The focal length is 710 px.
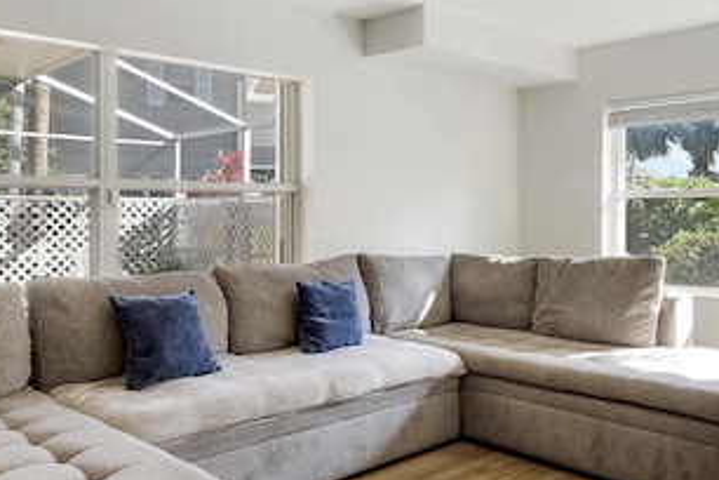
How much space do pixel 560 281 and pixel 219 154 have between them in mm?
2151

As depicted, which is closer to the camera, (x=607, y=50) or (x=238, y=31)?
(x=238, y=31)

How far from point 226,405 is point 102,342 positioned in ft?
2.15

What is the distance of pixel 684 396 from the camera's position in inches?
112

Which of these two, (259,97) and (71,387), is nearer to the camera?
(71,387)

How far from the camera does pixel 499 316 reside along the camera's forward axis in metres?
4.44

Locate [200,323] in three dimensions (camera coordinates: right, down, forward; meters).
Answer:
(-0.69, 0.36, 3.15)

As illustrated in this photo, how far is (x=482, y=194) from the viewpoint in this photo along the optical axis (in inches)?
217

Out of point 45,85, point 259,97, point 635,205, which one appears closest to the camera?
point 45,85

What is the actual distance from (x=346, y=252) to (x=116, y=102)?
1.71 metres

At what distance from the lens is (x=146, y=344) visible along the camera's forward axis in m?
2.95

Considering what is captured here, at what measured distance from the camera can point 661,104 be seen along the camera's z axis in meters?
4.91

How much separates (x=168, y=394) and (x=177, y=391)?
0.14 feet

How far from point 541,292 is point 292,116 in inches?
74.3

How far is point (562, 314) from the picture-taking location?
4.07 metres

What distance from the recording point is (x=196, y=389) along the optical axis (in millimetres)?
2816

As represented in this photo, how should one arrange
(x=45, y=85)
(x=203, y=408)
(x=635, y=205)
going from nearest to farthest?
(x=203, y=408), (x=45, y=85), (x=635, y=205)

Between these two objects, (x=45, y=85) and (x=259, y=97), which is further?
(x=259, y=97)

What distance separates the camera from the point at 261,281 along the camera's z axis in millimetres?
3691

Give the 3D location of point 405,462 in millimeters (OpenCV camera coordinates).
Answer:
(225, 1051, 3441)

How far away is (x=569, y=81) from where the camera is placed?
17.5 feet

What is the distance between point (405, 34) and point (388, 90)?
20.7 inches

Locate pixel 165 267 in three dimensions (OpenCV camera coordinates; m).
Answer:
(-1.06, 0.14, 3.98)
